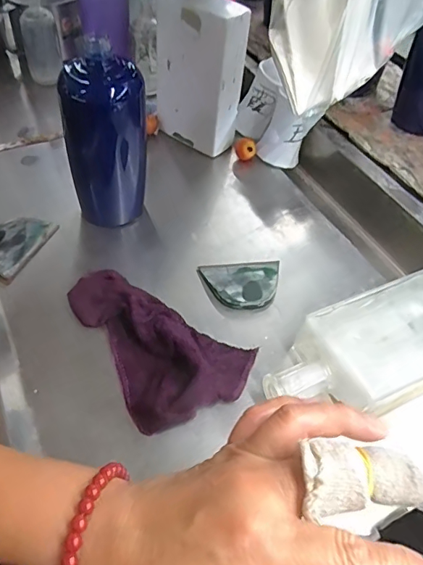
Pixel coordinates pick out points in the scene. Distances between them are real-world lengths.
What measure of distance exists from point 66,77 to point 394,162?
390 mm

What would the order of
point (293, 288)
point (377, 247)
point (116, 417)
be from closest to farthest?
point (116, 417)
point (293, 288)
point (377, 247)

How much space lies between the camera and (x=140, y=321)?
414 millimetres

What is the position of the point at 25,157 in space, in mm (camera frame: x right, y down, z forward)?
(-257, -170, 605)

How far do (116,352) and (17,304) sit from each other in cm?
12.1

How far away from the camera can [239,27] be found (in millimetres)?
513

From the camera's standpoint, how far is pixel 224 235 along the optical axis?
53.7cm

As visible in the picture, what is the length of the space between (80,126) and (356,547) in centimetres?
41.6

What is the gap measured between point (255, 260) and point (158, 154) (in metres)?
0.245

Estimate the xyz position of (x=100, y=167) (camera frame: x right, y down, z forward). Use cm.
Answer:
(-12.6, -12.5, 49.6)

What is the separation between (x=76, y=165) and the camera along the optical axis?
0.499 m

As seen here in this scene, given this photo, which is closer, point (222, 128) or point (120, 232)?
point (120, 232)

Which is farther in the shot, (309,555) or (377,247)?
(377,247)

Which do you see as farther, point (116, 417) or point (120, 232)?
point (120, 232)

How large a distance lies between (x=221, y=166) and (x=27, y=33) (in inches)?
13.47

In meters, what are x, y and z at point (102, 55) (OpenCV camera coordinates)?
(-0.101, -0.201, 0.404)

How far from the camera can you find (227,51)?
1.710 ft

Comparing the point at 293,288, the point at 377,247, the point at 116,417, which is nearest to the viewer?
the point at 116,417

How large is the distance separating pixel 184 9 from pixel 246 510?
512mm

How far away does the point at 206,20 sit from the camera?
0.511 meters

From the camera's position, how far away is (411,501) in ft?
0.670

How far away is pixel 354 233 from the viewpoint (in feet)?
1.954

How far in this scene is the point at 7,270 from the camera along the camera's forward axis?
46.0 cm
